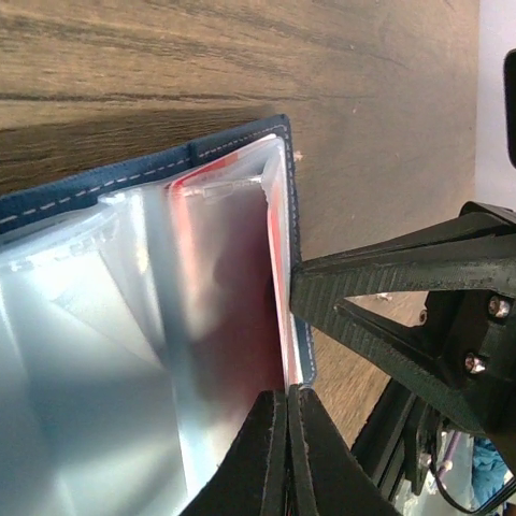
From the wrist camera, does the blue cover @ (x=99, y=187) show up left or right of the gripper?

left

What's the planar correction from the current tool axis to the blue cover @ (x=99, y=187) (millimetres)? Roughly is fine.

left 38; up 50

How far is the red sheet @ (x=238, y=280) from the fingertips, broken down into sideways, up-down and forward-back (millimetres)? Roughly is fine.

left 13; up 19; forward 30

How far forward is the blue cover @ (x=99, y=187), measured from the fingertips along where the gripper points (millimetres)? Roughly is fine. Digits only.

11

